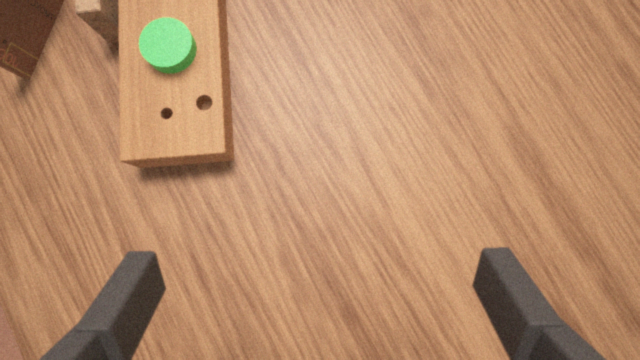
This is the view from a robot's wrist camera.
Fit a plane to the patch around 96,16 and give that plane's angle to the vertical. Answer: 1°.
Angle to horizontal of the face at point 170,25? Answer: 0°.
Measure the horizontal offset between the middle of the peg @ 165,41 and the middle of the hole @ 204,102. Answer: 1.6 in.
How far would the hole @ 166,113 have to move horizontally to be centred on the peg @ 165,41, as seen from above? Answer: 1.6 in.
